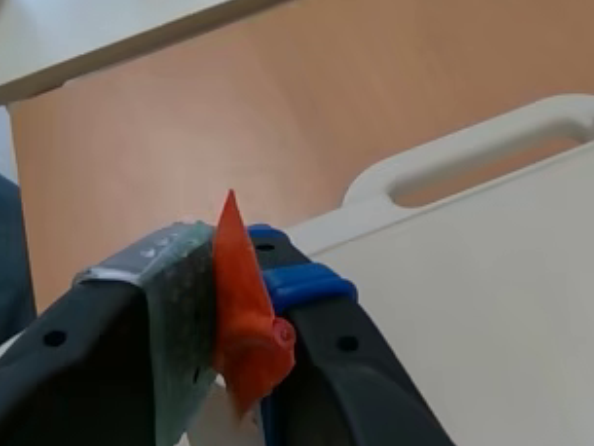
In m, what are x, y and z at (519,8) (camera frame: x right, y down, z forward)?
(0.212, -0.204, 0.730)

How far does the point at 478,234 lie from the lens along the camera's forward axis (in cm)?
31.8

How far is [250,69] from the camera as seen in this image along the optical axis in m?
0.753

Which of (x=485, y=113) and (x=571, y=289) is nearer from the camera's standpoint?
(x=571, y=289)

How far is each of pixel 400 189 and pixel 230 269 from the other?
247 millimetres

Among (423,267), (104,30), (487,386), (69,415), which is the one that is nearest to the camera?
(69,415)

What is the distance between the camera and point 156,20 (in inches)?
31.95

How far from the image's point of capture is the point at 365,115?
2.247ft

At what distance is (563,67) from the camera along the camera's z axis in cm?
67.4

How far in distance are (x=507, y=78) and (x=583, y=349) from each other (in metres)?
0.444

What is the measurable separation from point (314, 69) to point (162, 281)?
0.649 meters

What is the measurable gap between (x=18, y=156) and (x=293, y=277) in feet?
2.276

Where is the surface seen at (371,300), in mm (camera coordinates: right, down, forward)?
(30, 31, 308)

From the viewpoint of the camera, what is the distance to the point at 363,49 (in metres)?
0.738

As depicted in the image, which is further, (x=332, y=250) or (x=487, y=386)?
(x=332, y=250)

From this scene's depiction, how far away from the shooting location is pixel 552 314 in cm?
29.1

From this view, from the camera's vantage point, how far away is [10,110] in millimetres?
790
